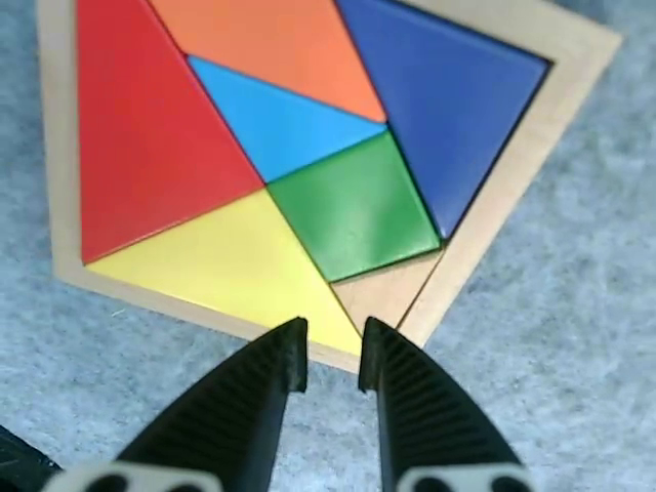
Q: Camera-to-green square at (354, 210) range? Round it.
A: around 12 cm
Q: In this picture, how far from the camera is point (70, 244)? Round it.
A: around 14 cm
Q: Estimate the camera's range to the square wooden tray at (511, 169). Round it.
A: around 11 cm
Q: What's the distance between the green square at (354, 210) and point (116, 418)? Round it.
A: around 16 cm
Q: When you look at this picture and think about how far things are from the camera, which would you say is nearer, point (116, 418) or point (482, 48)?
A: point (482, 48)
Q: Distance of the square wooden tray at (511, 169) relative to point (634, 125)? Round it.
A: around 3 cm
